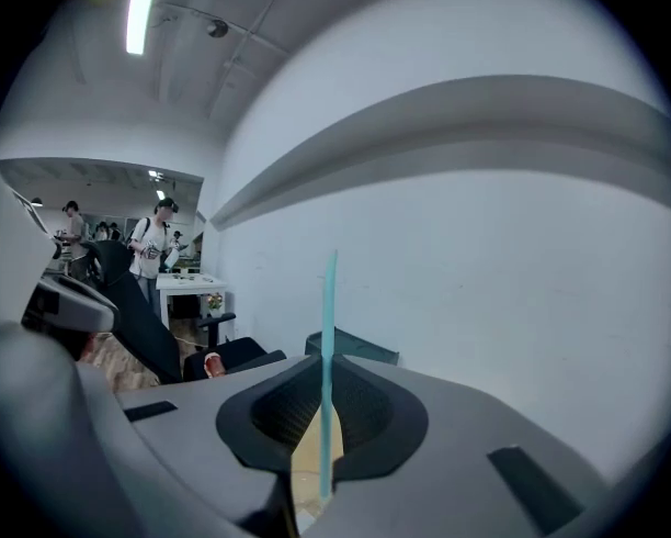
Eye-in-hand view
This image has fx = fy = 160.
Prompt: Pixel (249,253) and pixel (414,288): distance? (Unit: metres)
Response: 1.152 metres

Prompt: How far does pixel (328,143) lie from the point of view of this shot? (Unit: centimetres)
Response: Approximately 53.0 centimetres.

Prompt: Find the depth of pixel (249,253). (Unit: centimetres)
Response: Depth: 116.7 centimetres.

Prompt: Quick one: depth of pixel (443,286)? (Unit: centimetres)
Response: Its depth is about 37.7 centimetres.

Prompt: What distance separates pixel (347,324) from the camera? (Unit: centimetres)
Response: It's 56.2 centimetres away.

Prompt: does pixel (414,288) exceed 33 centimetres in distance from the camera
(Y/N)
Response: Y.

